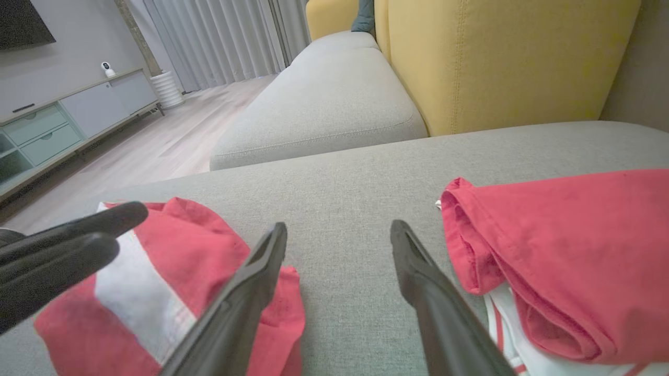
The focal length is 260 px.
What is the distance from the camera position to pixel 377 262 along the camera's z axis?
224mm

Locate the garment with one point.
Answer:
(173, 261)

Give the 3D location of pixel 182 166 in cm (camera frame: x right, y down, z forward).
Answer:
(-91.5, -25.3, 152.9)

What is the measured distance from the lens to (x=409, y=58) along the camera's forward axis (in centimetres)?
77.6

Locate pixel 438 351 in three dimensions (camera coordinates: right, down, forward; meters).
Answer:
(0.026, 0.036, 0.065)

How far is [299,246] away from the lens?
0.26 meters

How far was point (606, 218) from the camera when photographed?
0.550ft

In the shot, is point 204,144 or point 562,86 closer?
point 562,86

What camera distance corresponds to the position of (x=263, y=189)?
36.4 cm

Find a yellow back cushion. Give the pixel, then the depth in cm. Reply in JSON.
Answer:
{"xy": [501, 57], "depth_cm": 42.0}

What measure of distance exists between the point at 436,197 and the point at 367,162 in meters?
0.12

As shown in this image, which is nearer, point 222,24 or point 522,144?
point 522,144

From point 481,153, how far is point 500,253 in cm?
21.2

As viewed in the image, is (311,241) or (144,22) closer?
(311,241)

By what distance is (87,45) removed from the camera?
2.32 metres

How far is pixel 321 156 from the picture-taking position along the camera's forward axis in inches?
16.90

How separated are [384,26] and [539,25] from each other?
1.28m

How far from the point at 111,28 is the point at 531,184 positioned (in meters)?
3.94

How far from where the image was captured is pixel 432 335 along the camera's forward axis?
6.9cm
